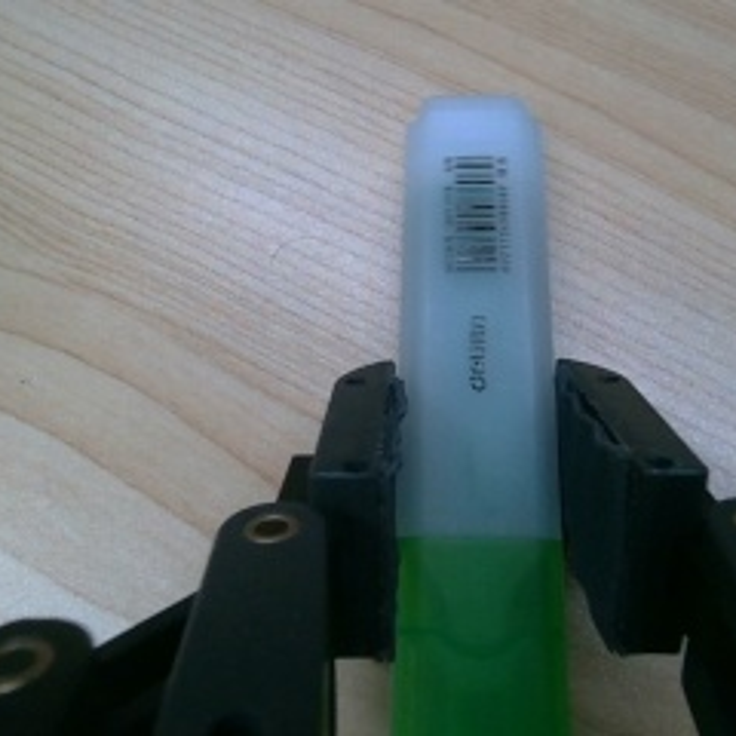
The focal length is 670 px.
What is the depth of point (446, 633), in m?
0.07
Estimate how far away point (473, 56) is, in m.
0.14
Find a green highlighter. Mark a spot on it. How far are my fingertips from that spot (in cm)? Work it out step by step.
Where the fingertips would meet: at (471, 406), depth: about 11.2 cm
Green highlighter: at (479, 682), depth: about 7.2 cm
Ahead = object depth - fingertip depth = 7.2 - 11.2 = -4.0 cm
Right of the fingertips: about -0.2 cm
Down from the fingertips: about 2.8 cm
Total distance = sqrt(ahead^2 + right^2 + down^2) = sqrt((-4.0)^2 + (-0.2)^2 + 2.8^2) = 4.9 cm
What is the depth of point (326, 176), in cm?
13.3
